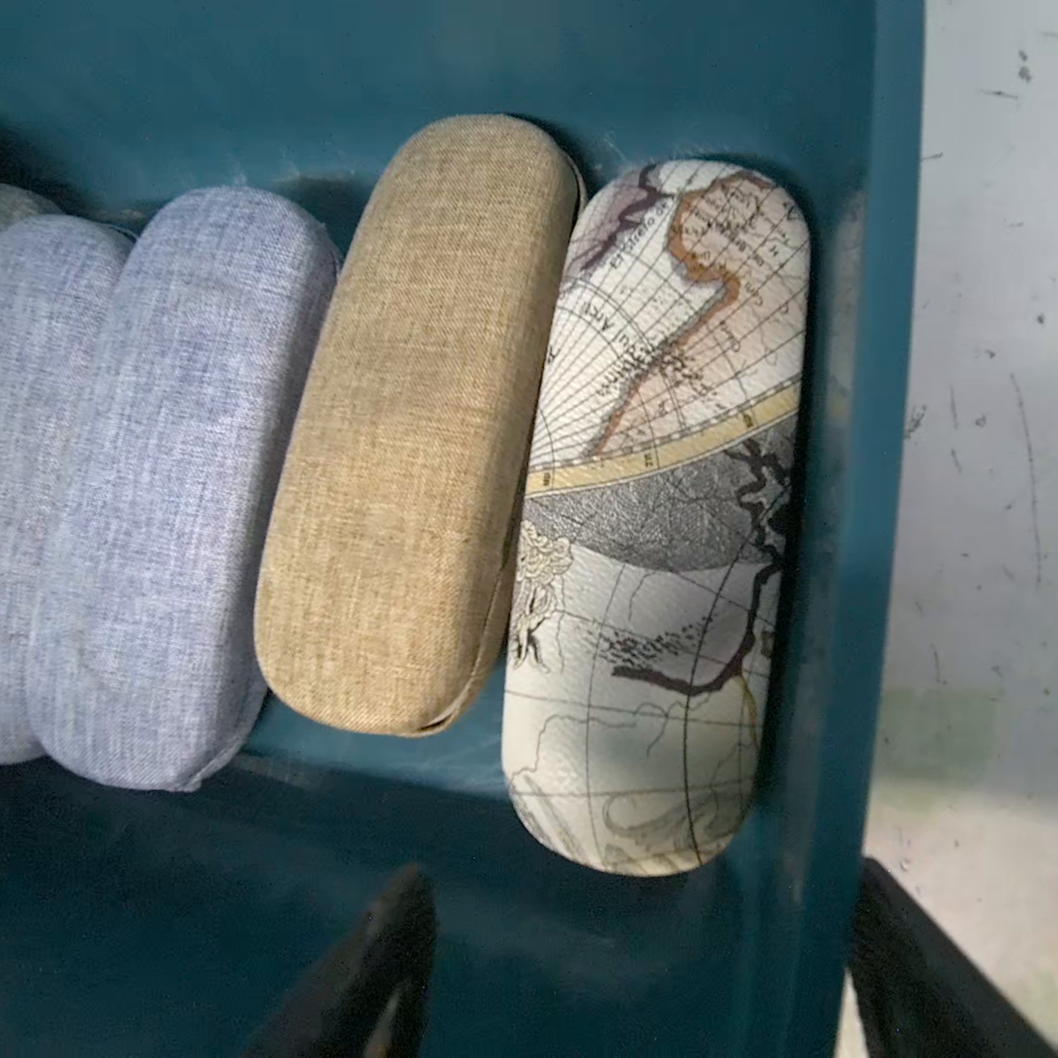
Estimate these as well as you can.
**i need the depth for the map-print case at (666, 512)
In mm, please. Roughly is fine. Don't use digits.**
one hundred thirty-one millimetres

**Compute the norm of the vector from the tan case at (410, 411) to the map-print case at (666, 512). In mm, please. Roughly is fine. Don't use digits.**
sixty-seven millimetres

